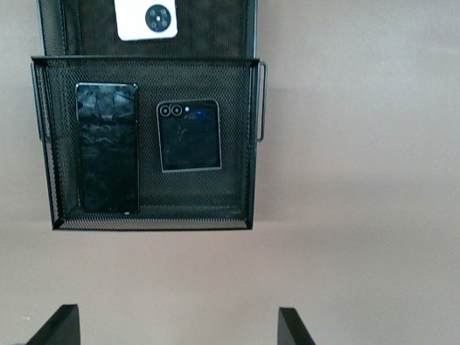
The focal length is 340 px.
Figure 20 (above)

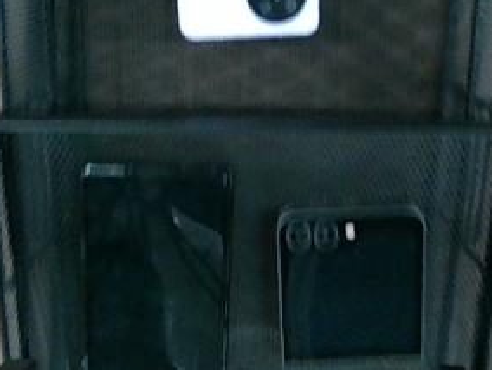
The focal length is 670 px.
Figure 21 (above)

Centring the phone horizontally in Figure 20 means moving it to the right.
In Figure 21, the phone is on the right.
